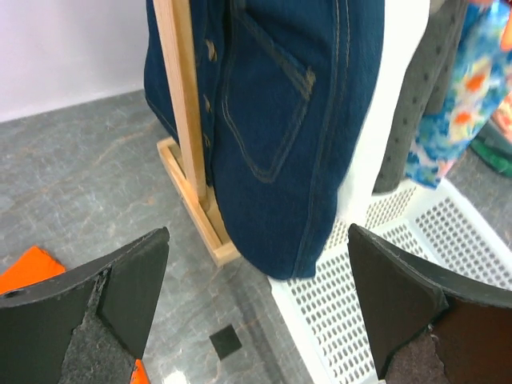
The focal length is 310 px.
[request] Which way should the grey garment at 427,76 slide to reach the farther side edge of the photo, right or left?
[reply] left
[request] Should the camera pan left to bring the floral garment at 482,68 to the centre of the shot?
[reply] no
